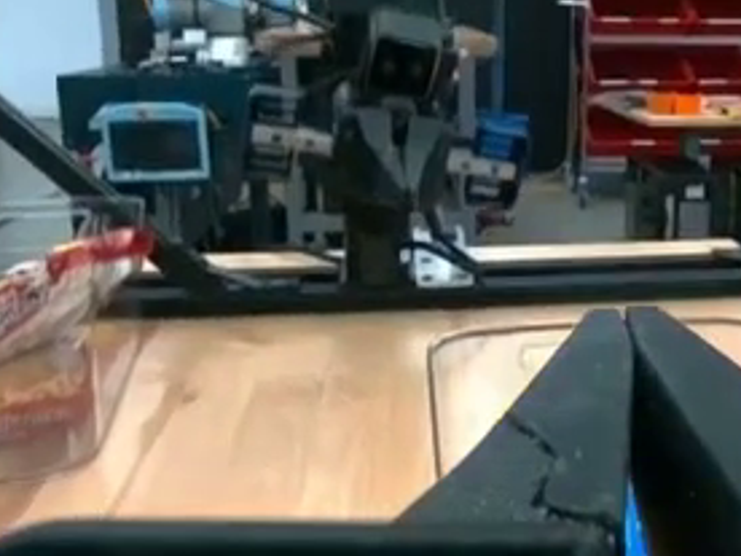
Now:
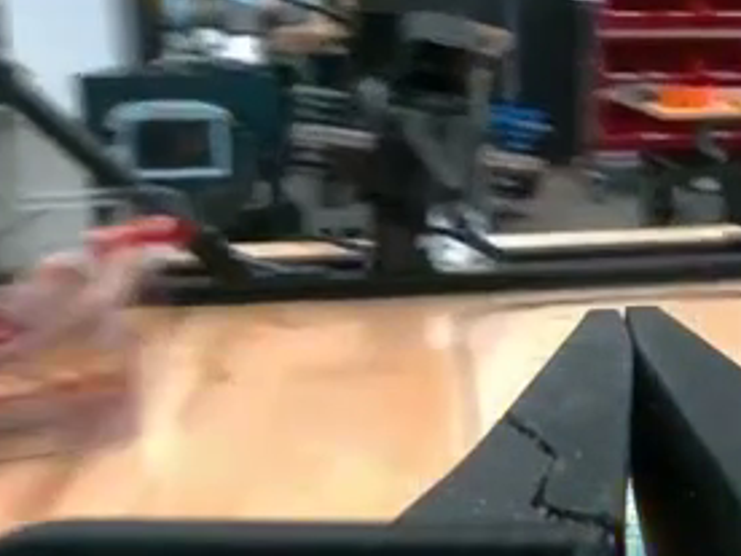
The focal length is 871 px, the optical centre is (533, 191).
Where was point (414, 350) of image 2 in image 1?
[388, 370]
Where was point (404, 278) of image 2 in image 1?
[378, 292]
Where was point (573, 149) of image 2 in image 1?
[560, 156]
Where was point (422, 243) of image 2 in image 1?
[403, 254]
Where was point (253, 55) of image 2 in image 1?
[235, 56]
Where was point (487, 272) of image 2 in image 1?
[464, 287]
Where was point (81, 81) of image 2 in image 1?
[59, 82]
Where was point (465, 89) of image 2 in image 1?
[439, 93]
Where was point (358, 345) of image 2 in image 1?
[329, 363]
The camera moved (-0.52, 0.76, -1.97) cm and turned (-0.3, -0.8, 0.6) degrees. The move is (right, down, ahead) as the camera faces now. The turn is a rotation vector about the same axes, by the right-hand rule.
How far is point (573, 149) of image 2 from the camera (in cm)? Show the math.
In image 1: (560, 156)
Lens distortion: small
With the camera's turn undone = (560, 156) rotated by (0.3, 0.8, -0.6) degrees = (572, 151)
Shift in y = 151 - 149 = 2 px, too small to triangulate
Depth by eye ≈ 496.0 cm
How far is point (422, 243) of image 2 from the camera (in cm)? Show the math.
In image 1: (403, 254)
Lens distortion: small
With the camera's turn undone = (403, 254) rotated by (0.3, 0.8, -0.6) degrees = (416, 251)
Shift in y = 251 - 243 = 8 px, too small to triangulate
Depth by eye ≈ 76.7 cm
